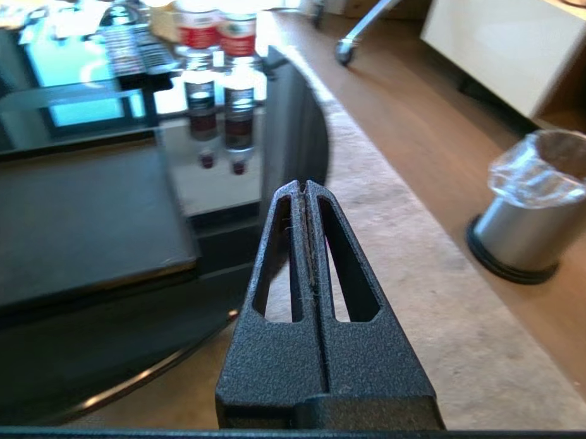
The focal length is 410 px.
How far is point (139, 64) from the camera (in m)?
0.69
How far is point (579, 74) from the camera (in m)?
1.17
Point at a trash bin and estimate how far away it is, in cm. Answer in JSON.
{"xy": [560, 194], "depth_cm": 75.4}
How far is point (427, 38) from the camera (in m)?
1.65
